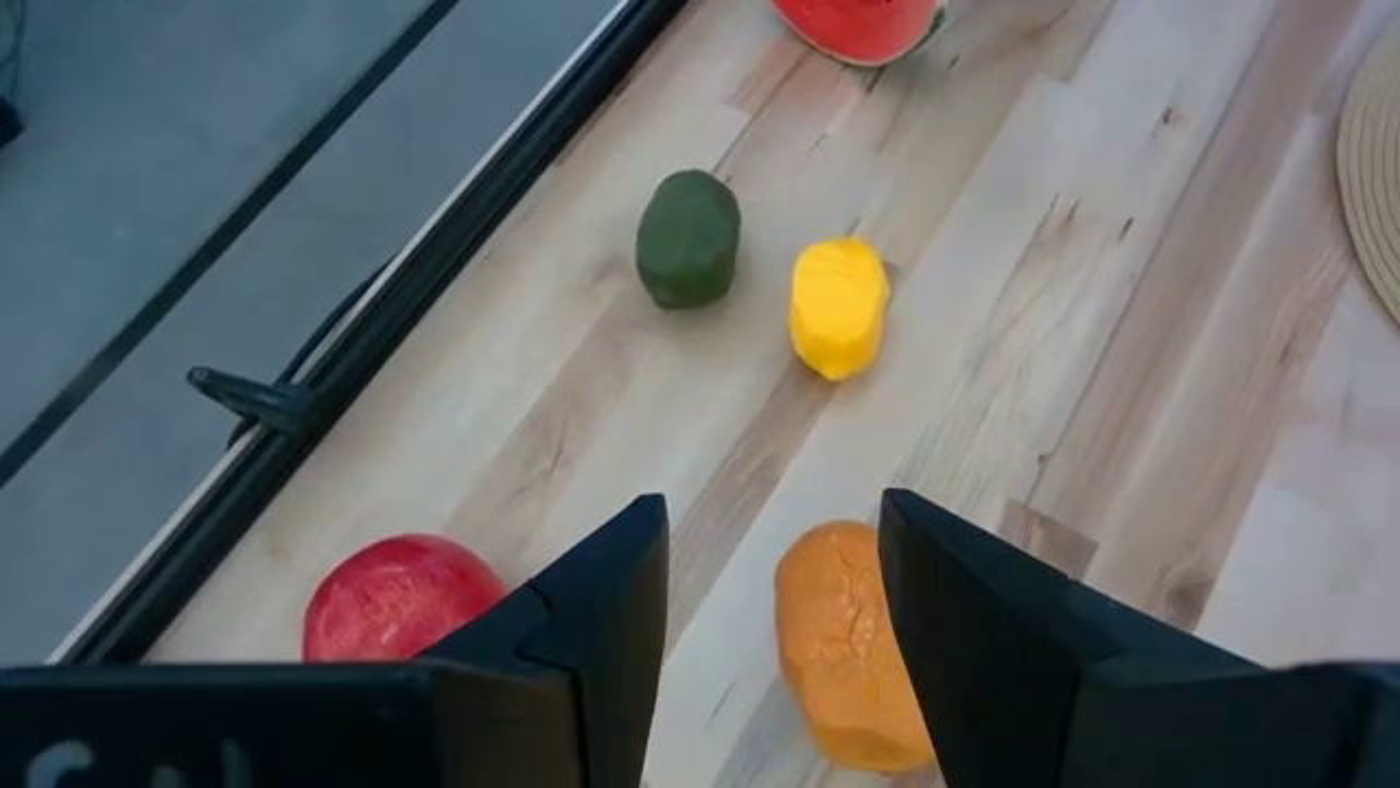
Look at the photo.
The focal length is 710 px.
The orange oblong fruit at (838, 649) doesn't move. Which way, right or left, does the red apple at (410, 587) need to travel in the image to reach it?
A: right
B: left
A

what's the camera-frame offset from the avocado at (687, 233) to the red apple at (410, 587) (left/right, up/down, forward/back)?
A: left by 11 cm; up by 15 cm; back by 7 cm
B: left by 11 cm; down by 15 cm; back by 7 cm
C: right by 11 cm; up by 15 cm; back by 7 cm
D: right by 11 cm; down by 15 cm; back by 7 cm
B

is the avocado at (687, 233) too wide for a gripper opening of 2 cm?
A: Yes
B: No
A

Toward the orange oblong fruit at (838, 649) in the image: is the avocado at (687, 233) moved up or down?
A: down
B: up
A

